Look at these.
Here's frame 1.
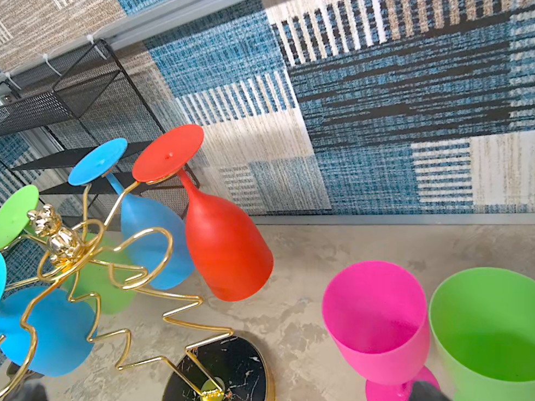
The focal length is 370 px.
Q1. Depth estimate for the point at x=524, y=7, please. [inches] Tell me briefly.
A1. The point at x=524, y=7 appears at a camera distance of 15.8in.

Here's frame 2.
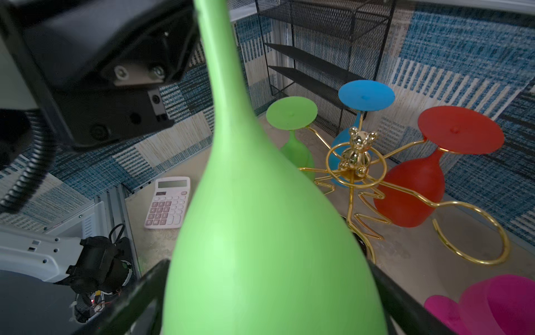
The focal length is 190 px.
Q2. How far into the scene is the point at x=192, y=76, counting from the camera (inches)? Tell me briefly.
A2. Measured from the camera, the point at x=192, y=76 is 24.5in away.

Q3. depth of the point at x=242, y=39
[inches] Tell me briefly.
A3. Measured from the camera, the point at x=242, y=39 is 25.8in away.

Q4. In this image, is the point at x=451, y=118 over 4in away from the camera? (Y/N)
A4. Y

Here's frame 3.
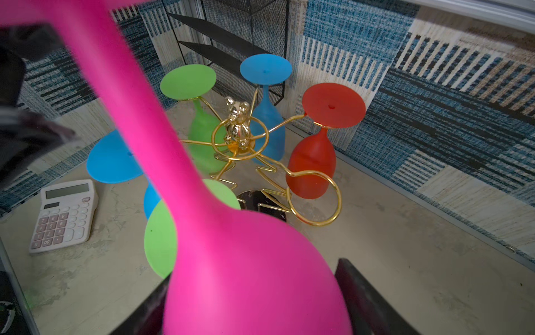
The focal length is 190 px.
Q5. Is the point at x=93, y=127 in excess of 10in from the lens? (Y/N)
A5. Y

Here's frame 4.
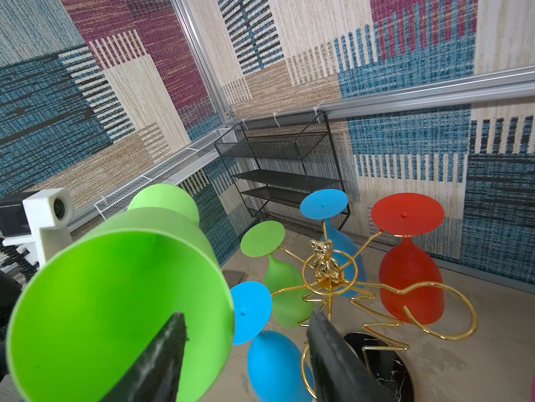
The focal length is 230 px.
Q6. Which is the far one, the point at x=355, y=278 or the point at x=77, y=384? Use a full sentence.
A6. Of the point at x=355, y=278 and the point at x=77, y=384, the one sitting further away is the point at x=355, y=278.

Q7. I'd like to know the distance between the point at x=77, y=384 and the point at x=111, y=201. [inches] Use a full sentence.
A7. The vector from the point at x=77, y=384 to the point at x=111, y=201 has a length of 23.2in.

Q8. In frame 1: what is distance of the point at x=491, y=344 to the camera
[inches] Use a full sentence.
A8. In camera coordinates, the point at x=491, y=344 has a depth of 13.3in.

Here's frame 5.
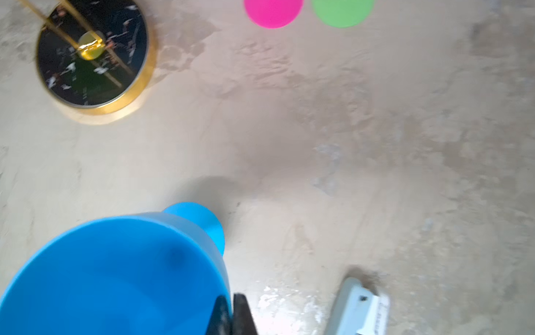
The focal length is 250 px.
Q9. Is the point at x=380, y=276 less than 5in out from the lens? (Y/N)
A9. N

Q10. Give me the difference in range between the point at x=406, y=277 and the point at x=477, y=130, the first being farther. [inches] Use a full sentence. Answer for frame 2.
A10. The extra depth of the point at x=406, y=277 over the point at x=477, y=130 is 7.2in.

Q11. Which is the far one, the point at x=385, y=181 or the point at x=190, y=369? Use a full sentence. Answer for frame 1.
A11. As for the point at x=385, y=181 and the point at x=190, y=369, the farther away is the point at x=385, y=181.

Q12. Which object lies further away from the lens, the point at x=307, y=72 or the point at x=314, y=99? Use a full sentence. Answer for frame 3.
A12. Of the two, the point at x=307, y=72 and the point at x=314, y=99, the farther is the point at x=307, y=72.

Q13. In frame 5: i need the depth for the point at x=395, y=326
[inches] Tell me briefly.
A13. The depth at the point at x=395, y=326 is 11.1in.

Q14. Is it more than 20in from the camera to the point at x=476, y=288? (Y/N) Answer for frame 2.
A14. N

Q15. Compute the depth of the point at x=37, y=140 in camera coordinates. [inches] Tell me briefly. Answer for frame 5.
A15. The point at x=37, y=140 lies at roughly 11.1in from the camera.

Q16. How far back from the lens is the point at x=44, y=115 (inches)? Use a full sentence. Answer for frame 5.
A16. The z-distance from the camera to the point at x=44, y=115 is 11.3in.

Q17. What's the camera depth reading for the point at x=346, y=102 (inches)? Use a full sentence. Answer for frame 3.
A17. From where the picture was taken, the point at x=346, y=102 is about 9.1in away.

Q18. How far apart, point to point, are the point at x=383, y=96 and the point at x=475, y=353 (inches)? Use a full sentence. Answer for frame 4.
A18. The actual distance between the point at x=383, y=96 and the point at x=475, y=353 is close to 17.7in.

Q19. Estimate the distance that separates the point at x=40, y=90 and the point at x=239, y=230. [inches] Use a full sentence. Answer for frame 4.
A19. The 3D distance between the point at x=40, y=90 and the point at x=239, y=230 comes to 28.1in.

